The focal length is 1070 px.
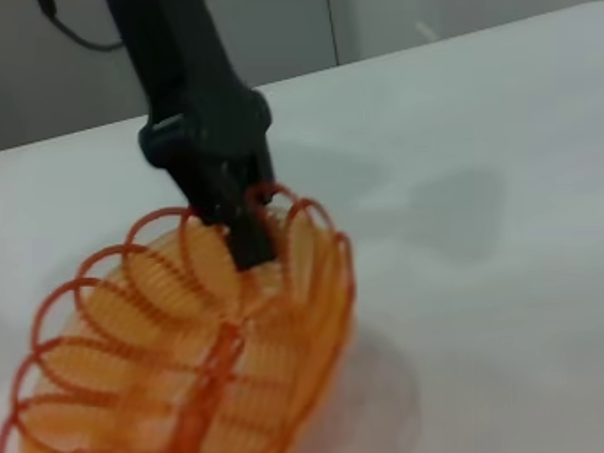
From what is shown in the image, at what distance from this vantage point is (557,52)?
0.804 meters

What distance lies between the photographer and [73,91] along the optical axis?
2190 millimetres

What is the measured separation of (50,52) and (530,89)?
1.553 m

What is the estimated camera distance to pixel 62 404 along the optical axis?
1.486 feet

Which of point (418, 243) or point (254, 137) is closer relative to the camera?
point (254, 137)

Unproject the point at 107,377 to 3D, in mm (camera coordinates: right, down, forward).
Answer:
(-83, 65, 461)

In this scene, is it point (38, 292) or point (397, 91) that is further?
point (397, 91)

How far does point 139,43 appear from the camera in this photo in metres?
0.433

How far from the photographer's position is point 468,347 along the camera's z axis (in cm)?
51.0

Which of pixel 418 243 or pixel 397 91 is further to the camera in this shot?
pixel 397 91

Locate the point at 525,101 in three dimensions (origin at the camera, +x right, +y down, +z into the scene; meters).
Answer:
(0.154, -0.086, 0.737)

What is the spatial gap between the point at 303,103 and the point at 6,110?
1.544m

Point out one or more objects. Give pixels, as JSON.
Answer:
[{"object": "basket", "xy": [179, 388]}]

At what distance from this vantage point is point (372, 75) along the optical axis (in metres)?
0.812

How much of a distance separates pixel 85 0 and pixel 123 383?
1747 millimetres

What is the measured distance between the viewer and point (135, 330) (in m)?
0.477

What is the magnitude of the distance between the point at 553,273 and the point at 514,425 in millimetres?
120

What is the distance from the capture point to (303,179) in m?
0.679
